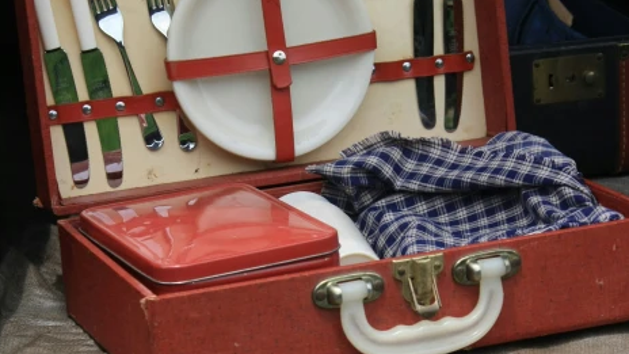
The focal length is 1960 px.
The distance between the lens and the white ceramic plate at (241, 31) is 1.7 m.
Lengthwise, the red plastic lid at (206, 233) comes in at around 0.2 m.
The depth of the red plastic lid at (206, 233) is 1.5 m.
